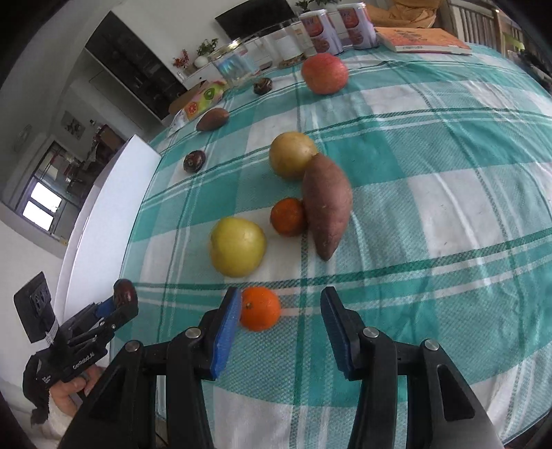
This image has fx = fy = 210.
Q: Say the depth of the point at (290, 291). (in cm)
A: ~16.2 centimeters
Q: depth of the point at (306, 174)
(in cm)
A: ~16.6 centimeters
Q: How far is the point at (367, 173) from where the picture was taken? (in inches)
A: ~6.9 inches
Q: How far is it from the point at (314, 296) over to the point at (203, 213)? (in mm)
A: ~178 millimeters
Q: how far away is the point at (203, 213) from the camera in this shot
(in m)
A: ~0.257 meters
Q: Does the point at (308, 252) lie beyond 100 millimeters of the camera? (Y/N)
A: Y
